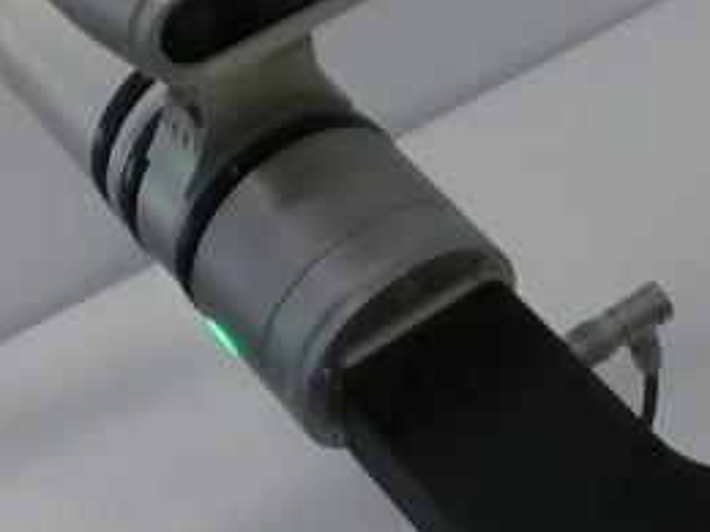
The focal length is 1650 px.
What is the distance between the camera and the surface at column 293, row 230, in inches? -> 13.1 inches
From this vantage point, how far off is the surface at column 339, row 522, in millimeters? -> 563 millimeters
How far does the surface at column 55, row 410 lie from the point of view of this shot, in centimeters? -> 75.5 centimeters
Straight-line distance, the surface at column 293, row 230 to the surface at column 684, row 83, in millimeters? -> 498 millimeters
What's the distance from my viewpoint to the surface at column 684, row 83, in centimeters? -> 79.4 centimeters
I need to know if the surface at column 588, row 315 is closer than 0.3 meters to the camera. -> no
